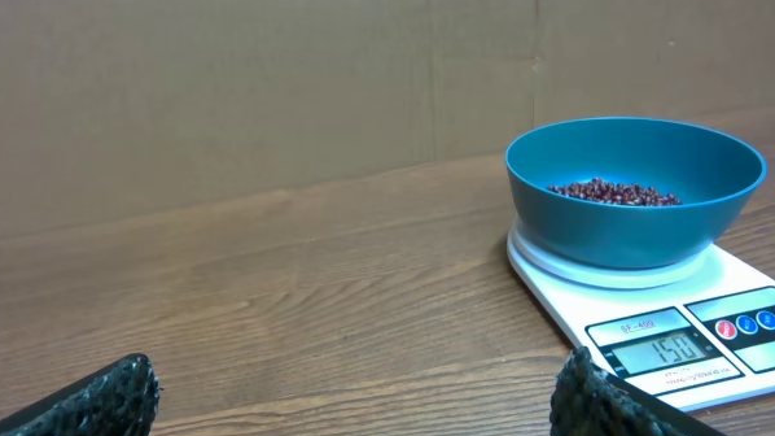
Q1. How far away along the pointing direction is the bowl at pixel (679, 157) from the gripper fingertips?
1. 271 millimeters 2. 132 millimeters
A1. 1

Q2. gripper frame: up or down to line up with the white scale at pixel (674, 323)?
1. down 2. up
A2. 1

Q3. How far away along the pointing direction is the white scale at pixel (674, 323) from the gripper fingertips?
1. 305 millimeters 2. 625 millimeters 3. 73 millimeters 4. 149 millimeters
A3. 4

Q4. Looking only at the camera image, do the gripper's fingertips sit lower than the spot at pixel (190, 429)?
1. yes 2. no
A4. 2

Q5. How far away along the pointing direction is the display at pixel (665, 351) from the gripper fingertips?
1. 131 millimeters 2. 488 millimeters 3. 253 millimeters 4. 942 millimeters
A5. 1

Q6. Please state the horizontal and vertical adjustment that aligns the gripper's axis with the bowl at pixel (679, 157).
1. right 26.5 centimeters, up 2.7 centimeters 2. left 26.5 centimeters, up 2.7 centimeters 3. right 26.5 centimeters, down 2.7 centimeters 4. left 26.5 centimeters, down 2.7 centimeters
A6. 3

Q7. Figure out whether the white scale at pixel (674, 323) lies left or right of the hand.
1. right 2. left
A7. 1

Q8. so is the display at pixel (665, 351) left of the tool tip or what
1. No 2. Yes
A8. 1

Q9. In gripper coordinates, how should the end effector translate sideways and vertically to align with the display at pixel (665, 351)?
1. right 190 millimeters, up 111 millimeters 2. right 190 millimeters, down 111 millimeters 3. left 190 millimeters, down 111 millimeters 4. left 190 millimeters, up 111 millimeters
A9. 2

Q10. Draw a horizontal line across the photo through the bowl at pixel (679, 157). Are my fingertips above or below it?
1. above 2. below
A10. 2

